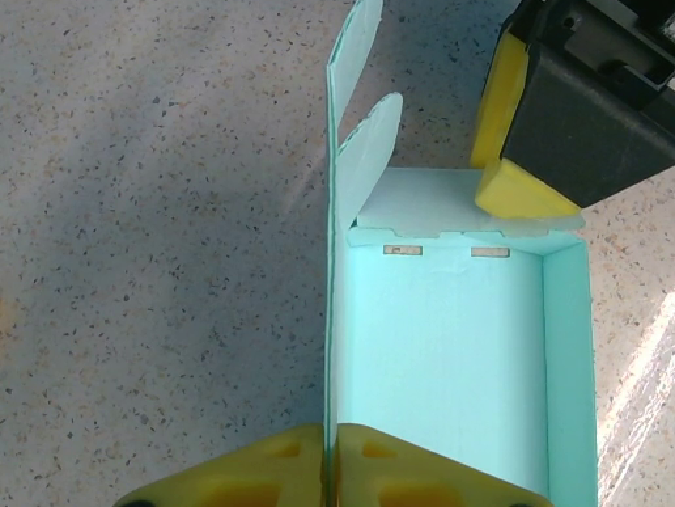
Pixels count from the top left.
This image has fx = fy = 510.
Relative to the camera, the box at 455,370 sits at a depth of 25 centimeters.
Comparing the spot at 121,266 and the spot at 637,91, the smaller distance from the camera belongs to the spot at 637,91.
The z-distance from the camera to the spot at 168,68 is 28 centimeters.
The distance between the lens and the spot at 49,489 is 25 centimeters.
